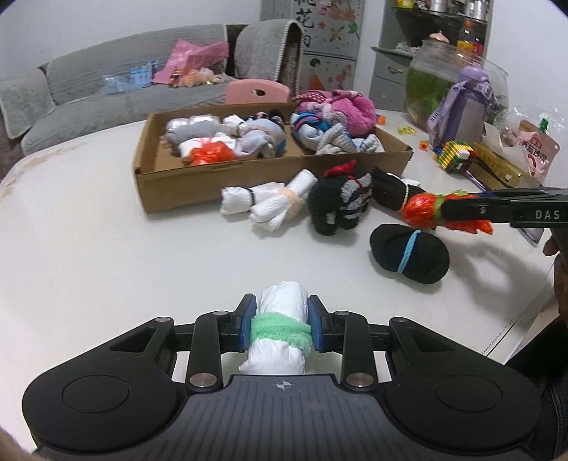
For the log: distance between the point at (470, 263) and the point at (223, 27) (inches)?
69.2 in or so.

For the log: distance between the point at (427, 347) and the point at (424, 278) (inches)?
5.1 in or so.

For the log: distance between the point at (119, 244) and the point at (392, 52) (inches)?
59.2 in or so.

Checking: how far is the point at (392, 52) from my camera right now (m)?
Roughly 1.059 m.

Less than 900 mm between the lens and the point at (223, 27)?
no

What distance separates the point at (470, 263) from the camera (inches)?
Its depth is about 8.8 in.

